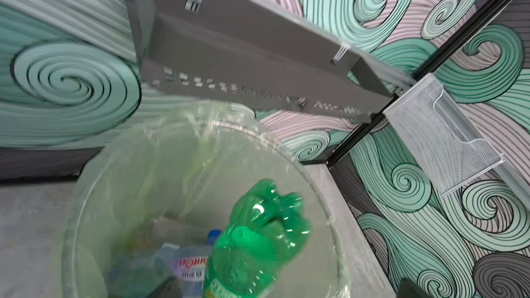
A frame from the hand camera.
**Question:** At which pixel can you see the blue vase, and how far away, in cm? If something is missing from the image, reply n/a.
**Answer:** n/a

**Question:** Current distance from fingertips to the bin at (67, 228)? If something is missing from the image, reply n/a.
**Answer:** 16.2 cm

